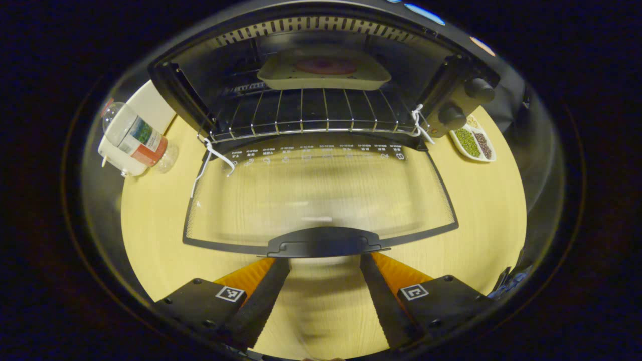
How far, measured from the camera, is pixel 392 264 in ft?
0.346

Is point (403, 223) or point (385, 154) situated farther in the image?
point (385, 154)

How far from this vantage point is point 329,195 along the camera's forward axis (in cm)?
18.0

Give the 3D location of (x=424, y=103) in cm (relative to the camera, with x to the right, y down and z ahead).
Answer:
(11.3, -10.1, 12.9)

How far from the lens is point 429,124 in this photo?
0.498 ft

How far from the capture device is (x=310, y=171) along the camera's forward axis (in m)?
0.190

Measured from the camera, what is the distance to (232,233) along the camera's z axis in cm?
16.3

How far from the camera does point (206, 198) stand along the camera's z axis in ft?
0.579

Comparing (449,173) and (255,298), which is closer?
(255,298)

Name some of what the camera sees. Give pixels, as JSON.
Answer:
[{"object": "dark handle", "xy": [324, 241]}, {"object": "table", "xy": [160, 236]}, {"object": "white appliance", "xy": [146, 108]}, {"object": "electric oven", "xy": [321, 85]}, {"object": "clear bottle", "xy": [133, 138]}, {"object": "wire rack", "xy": [311, 113]}]

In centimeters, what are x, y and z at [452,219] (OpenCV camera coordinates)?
(18.5, 5.7, 16.5)

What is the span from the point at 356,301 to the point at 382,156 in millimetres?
208

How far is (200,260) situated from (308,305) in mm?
154

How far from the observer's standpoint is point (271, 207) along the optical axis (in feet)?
0.573

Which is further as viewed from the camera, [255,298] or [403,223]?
[403,223]

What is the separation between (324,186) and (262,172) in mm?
79

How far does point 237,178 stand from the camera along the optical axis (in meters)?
0.187

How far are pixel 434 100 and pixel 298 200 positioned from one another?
200 millimetres
